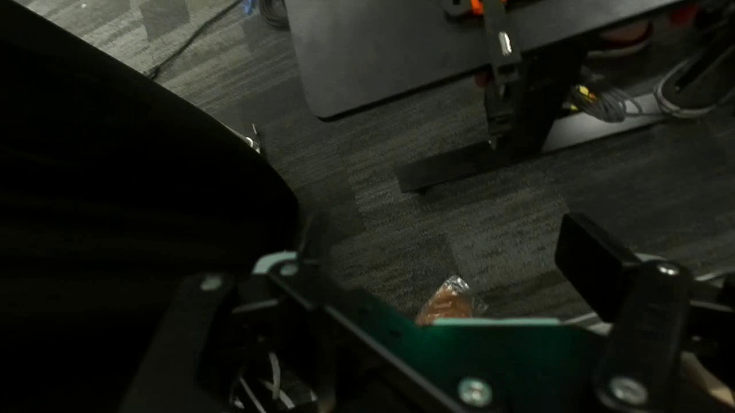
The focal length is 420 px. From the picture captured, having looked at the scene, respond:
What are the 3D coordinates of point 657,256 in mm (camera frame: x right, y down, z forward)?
(710, 121, 1041)

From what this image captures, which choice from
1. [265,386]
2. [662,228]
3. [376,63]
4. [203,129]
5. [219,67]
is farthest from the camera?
[219,67]

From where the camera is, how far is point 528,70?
0.59 metres

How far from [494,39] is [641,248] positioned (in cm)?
94.1

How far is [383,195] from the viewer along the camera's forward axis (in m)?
1.24

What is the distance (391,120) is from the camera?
126.4 centimetres

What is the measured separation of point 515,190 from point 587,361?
112.6 centimetres

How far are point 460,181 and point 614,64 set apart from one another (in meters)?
0.50

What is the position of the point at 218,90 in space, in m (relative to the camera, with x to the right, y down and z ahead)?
(-0.521, -0.407, 1.456)

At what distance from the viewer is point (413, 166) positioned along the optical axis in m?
1.13

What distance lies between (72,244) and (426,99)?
37.96 inches

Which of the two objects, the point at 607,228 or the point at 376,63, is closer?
the point at 376,63

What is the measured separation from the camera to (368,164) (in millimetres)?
1267

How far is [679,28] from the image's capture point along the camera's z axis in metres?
1.08

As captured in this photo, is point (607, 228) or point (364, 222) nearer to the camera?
point (607, 228)

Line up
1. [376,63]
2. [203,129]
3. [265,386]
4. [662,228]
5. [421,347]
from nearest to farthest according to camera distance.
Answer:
[421,347] → [376,63] → [203,129] → [662,228] → [265,386]

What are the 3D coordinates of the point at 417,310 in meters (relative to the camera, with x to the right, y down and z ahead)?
(0.134, 0.287, 1.184)

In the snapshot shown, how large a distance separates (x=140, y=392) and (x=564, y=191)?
117.9cm

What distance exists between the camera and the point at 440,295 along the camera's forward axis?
3.847 ft

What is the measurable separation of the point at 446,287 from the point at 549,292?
10.43 inches

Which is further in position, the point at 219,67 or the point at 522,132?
the point at 219,67

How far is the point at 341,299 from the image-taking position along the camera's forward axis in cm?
9.4

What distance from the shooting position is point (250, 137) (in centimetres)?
137.5
